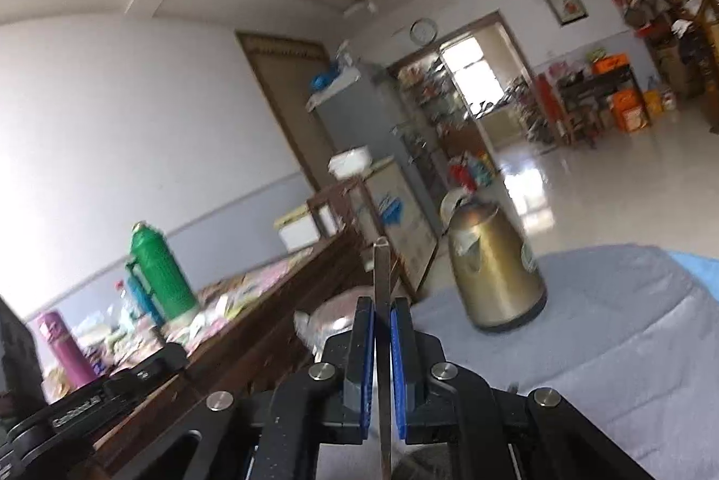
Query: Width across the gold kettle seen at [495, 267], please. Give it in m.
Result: Around 0.136 meters
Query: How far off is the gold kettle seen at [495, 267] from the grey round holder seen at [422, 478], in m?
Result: Around 0.339 meters
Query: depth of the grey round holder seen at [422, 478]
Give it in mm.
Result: Around 247 millimeters
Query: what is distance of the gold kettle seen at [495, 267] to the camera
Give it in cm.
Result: Around 50.1 centimeters
